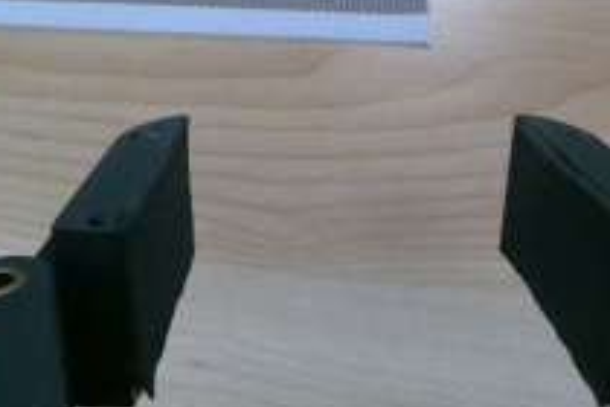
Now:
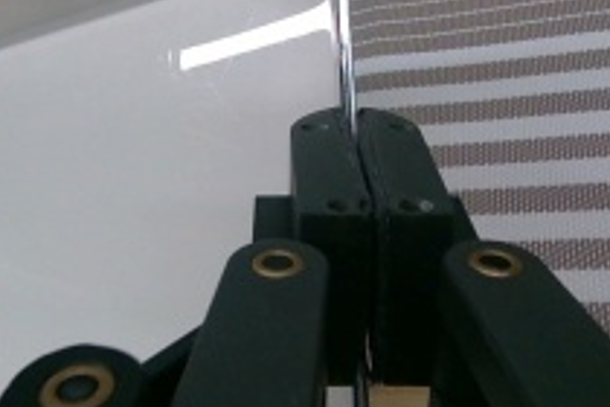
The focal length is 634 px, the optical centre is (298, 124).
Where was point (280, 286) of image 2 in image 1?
on the gripper
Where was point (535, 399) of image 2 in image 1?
on the gripper
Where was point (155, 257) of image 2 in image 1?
out of view
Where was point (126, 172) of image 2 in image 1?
out of view
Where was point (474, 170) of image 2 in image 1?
out of view
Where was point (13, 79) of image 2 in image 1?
out of view
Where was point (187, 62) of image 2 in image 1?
out of view
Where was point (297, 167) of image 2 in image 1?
on the gripper
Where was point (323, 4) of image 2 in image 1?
out of view
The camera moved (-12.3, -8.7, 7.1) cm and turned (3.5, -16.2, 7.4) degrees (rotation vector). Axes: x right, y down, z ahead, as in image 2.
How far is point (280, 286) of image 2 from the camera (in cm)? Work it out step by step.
Same point in image 1: it moves with the camera, so can't triangulate
Depth by eye ≈ 6.5 cm
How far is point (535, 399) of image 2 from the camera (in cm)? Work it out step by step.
Same point in image 1: it moves with the camera, so can't triangulate
Depth by eye ≈ 5.0 cm
